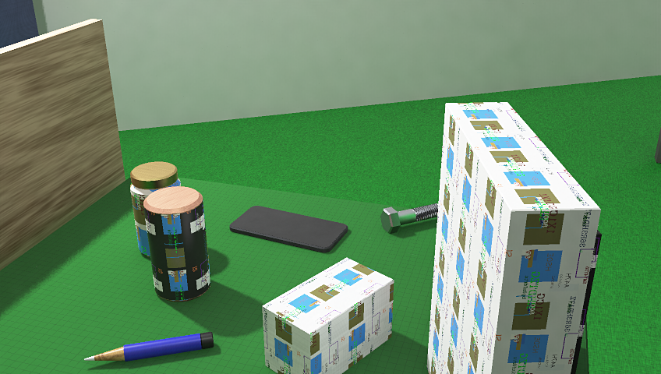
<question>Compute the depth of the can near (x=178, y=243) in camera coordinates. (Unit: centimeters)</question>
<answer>Somewhere near 75.9 centimetres.</answer>
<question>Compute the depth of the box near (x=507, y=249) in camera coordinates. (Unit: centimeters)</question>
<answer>Somewhere near 40.5 centimetres.</answer>
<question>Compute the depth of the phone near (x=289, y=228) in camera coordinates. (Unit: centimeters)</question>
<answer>Somewhere near 93.9 centimetres.</answer>
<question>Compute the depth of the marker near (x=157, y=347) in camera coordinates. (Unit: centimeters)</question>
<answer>Somewhere near 69.9 centimetres.</answer>
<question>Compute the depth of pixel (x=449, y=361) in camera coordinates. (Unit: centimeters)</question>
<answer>Somewhere near 57.8 centimetres.</answer>
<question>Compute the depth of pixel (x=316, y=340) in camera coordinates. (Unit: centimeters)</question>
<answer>Somewhere near 63.2 centimetres.</answer>
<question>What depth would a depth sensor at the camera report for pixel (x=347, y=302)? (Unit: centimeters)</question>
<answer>Roughly 66.6 centimetres from the viewpoint.</answer>
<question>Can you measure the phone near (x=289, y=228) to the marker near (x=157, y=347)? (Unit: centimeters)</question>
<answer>I'd say 28.9 centimetres.</answer>
